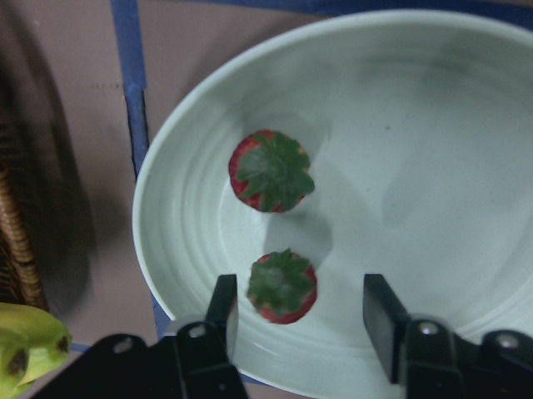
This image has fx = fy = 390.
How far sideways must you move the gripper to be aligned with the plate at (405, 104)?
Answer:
34 millimeters right
